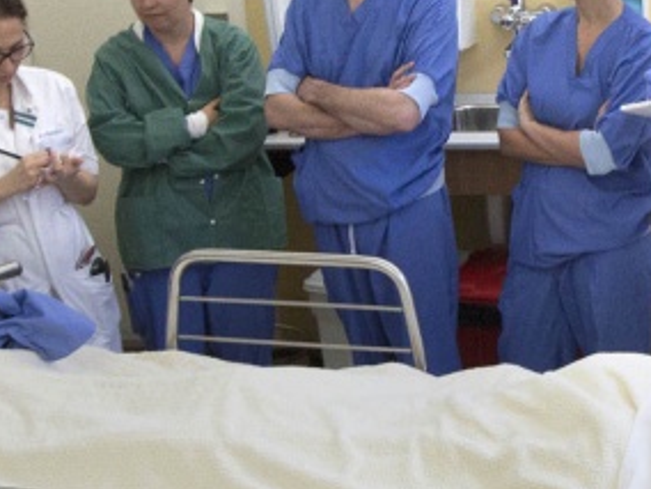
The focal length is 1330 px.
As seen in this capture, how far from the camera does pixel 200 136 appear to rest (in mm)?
3294

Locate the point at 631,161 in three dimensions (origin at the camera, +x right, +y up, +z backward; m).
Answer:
(0.68, 0.18, -2.98)

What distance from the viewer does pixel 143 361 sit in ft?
7.90

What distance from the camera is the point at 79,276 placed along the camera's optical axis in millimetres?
3118

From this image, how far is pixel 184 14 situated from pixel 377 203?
0.69m

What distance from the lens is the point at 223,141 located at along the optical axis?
3.30m

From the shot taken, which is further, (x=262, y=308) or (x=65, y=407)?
(x=262, y=308)

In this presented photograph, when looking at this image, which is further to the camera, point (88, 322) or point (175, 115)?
point (175, 115)

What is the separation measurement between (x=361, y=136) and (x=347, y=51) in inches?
8.7

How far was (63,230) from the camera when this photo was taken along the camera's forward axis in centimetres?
309

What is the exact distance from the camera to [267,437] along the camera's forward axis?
6.72 ft

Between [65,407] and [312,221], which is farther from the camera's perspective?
[312,221]

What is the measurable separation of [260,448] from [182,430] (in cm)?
15

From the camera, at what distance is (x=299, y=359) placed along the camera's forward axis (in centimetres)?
439

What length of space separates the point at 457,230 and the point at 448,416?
2.43 m

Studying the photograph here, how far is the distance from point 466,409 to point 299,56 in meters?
1.50

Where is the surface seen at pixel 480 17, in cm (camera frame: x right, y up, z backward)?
(50, 74, -432)

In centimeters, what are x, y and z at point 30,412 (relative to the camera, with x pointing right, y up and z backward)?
(-49, -28, -217)

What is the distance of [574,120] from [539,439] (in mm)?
1324

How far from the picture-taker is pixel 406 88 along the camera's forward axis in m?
3.12

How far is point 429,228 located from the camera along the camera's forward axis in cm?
326
